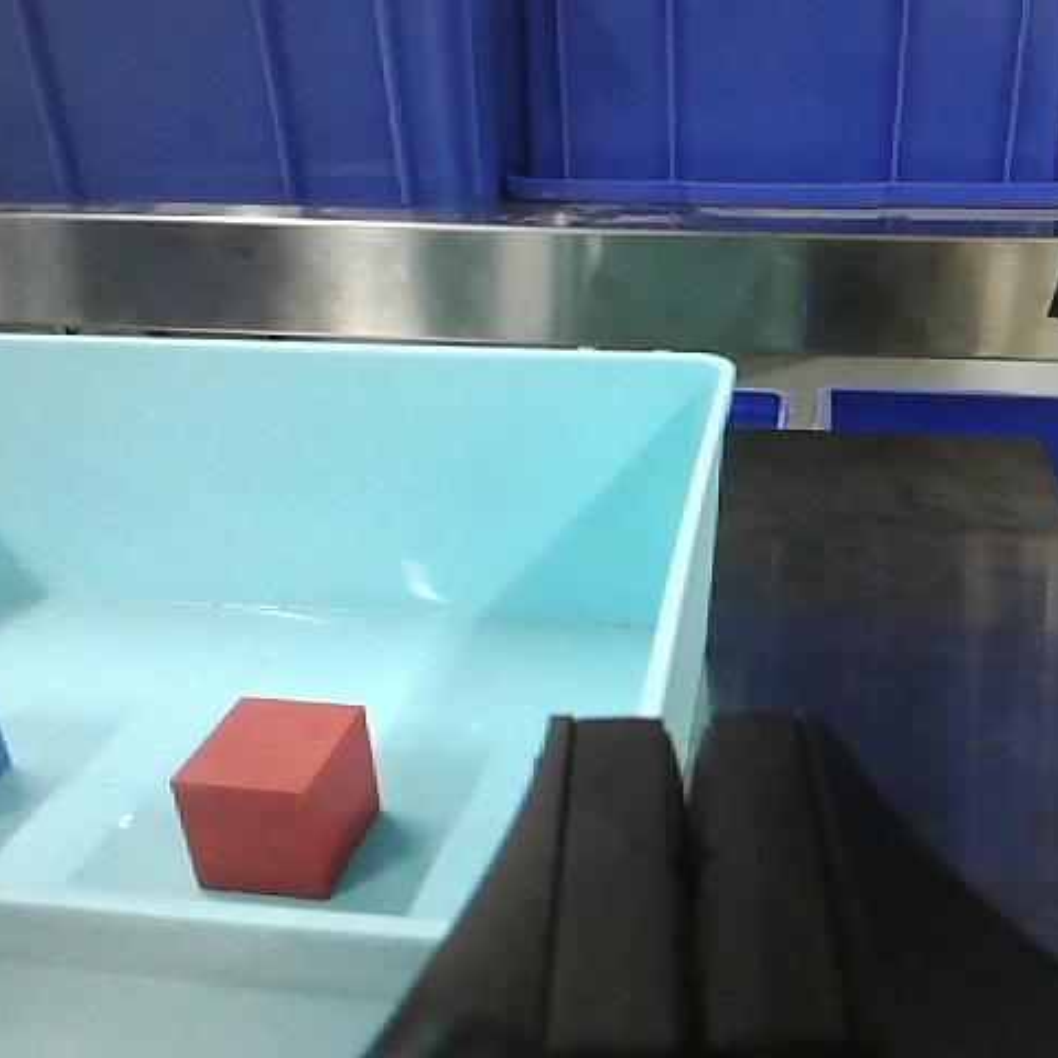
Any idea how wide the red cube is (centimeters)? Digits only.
5.4
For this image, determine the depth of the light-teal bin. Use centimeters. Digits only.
23.3
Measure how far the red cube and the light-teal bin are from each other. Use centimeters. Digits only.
10.5
